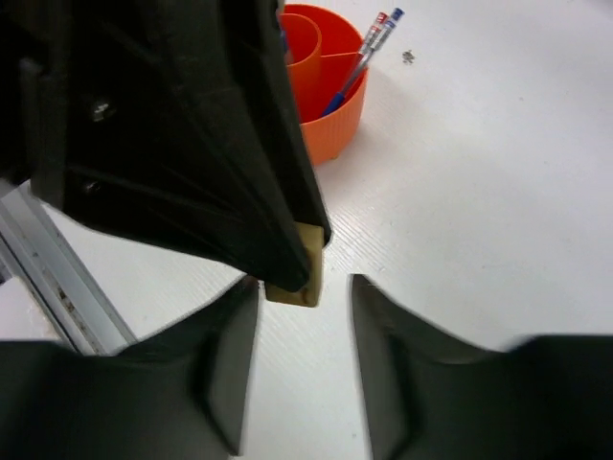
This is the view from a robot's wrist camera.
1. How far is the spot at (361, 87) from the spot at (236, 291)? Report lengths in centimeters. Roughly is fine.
Estimated: 27 cm.
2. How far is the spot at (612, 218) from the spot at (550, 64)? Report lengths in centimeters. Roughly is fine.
Estimated: 20 cm.
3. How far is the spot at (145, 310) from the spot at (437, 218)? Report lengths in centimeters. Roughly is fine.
Estimated: 30 cm.
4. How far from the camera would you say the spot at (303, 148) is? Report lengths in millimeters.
It's roughly 126 mm from the lens.
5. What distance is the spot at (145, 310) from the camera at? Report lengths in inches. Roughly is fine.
Estimated at 14 in.
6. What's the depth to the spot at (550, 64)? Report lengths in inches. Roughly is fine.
Somewhere near 17 in.
